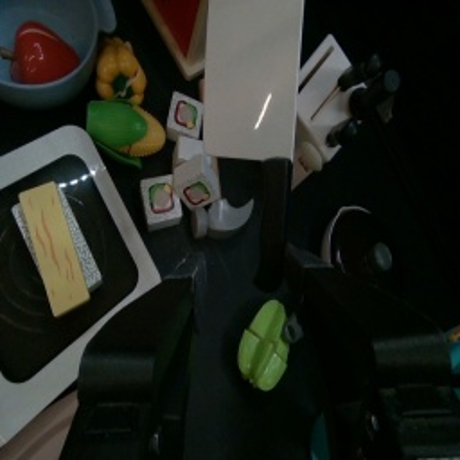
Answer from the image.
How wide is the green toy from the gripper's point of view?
5.9 cm.

